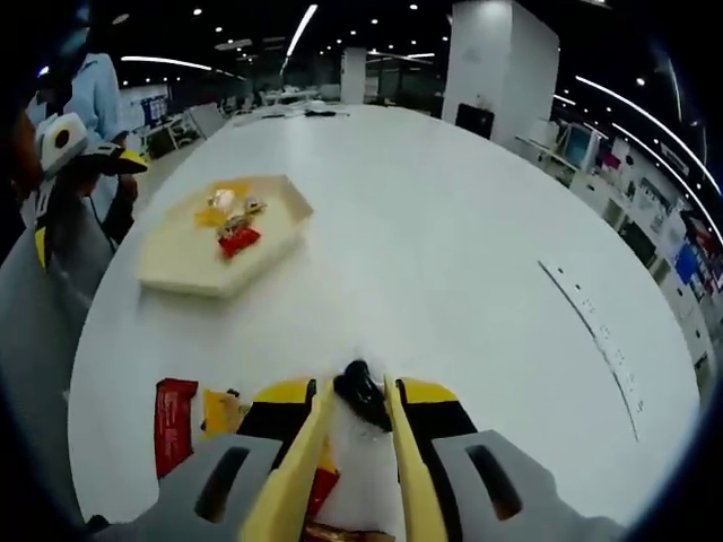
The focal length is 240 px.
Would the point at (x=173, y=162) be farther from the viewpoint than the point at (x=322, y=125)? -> yes
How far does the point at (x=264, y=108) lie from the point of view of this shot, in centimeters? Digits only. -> 109.5
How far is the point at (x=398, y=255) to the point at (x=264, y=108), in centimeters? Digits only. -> 143.4
